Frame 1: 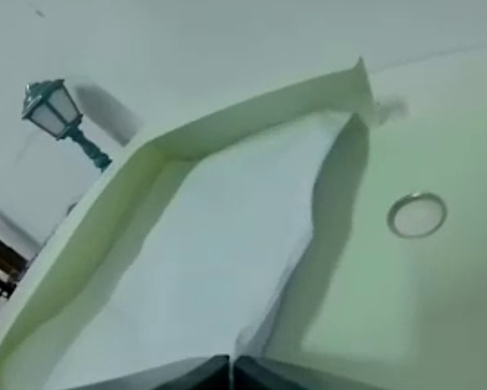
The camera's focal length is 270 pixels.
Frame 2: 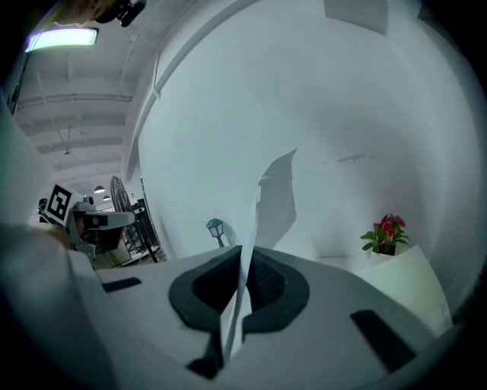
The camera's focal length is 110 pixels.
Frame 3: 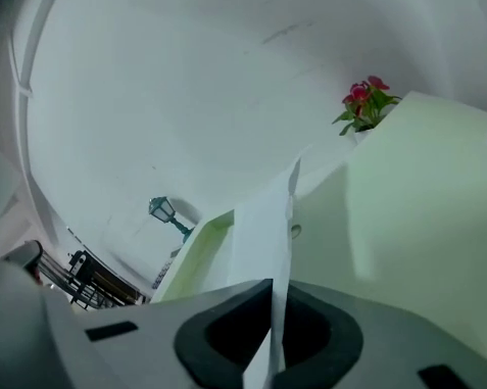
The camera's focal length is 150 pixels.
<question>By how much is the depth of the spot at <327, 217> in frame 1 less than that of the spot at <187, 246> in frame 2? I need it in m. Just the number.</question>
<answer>0.715</answer>
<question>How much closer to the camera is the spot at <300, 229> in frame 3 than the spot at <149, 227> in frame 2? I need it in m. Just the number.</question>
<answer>2.126</answer>
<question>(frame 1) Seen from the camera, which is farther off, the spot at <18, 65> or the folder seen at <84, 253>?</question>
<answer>spot at <18, 65></answer>
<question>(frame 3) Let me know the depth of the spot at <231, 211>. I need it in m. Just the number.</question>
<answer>0.338</answer>
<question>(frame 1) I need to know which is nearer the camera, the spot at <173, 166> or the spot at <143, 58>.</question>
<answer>spot at <173, 166></answer>
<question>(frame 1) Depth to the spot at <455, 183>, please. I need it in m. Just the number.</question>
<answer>0.123</answer>
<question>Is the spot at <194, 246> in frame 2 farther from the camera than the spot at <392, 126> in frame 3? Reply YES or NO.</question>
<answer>YES</answer>
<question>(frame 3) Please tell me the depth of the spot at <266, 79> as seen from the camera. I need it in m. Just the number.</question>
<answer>0.284</answer>
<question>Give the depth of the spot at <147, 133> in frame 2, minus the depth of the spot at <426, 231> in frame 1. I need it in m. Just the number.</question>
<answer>0.900</answer>
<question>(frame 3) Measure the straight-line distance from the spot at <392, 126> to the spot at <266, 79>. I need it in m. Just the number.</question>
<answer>0.254</answer>
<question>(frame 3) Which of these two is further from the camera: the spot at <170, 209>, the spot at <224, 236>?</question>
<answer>spot at <170, 209></answer>
